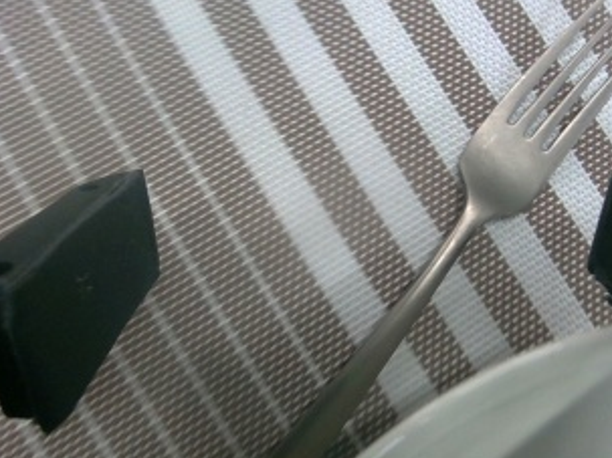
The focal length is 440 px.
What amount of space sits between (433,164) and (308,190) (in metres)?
0.034

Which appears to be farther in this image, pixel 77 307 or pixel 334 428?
pixel 334 428

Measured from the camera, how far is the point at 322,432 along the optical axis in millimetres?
106

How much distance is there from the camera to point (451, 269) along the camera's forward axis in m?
0.112

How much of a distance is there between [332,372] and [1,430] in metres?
0.077

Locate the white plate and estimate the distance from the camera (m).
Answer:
[564,408], 0.100 m

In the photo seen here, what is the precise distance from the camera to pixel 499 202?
0.112 meters

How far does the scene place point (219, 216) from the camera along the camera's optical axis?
0.114m

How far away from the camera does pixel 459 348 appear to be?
4.32 inches

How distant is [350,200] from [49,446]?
92 mm

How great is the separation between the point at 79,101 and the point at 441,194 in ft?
0.318

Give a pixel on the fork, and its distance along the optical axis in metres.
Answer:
(481, 216), 0.112 metres

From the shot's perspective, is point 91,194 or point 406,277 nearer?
point 91,194

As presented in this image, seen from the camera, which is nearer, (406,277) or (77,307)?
(77,307)

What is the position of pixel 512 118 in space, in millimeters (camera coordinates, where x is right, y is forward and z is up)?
(56, 115, 30)

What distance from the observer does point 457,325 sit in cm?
11.0

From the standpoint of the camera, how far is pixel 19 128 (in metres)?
0.117

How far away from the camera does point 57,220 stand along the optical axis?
0.229ft

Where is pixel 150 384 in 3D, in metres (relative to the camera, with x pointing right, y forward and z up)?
(-0.037, 0.109, -0.037)
